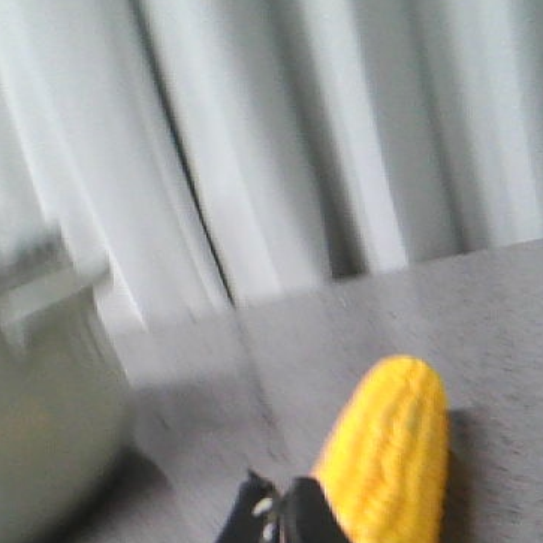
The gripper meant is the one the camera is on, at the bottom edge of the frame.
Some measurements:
the corn at 389,458 depth: 26.4 centimetres.
L/R of the corn at 389,458 w.r.t. gripper: Right.
